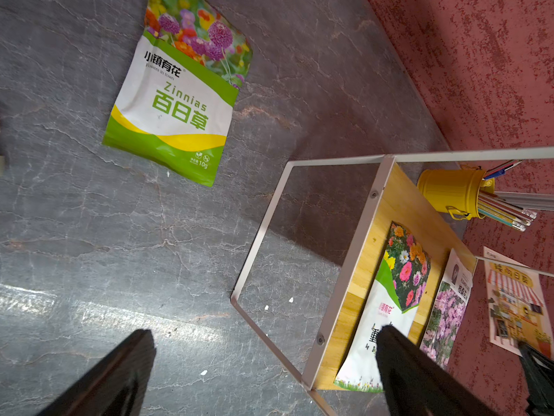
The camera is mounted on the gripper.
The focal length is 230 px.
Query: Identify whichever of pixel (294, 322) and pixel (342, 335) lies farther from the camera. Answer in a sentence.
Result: Of pixel (294, 322) and pixel (342, 335), the one sitting further away is pixel (294, 322).
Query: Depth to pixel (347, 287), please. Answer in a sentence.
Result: The z-distance from the camera to pixel (347, 287) is 7.9 inches.
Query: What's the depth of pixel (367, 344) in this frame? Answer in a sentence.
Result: Pixel (367, 344) has a depth from the camera of 8.6 inches.
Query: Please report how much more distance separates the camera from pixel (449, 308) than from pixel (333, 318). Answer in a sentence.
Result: The distance from the camera to pixel (449, 308) exceeds that to pixel (333, 318) by 5.0 inches.
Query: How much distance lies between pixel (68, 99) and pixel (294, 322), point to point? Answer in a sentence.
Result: The Euclidean distance from pixel (68, 99) to pixel (294, 322) measures 15.8 inches.
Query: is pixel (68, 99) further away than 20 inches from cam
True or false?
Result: False
